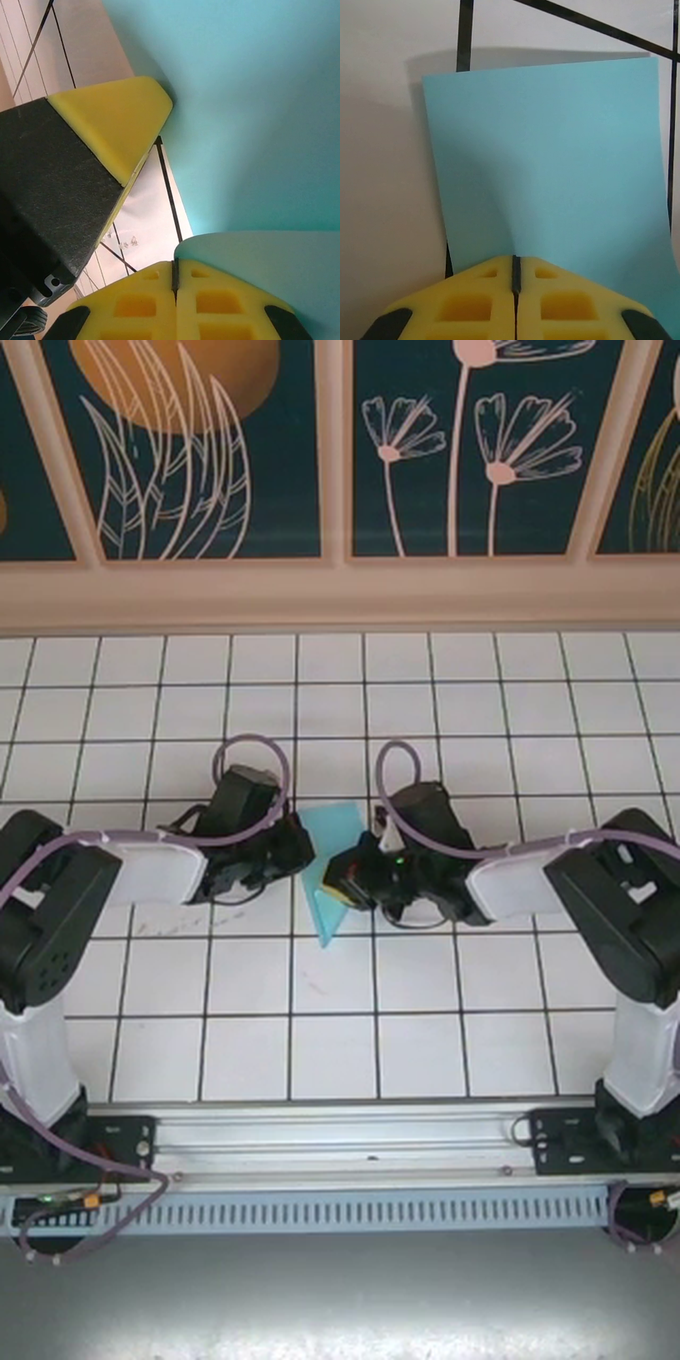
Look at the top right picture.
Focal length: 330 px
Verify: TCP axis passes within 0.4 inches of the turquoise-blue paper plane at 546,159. Nope
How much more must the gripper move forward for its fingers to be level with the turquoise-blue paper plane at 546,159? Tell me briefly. Still 0.9 inches.
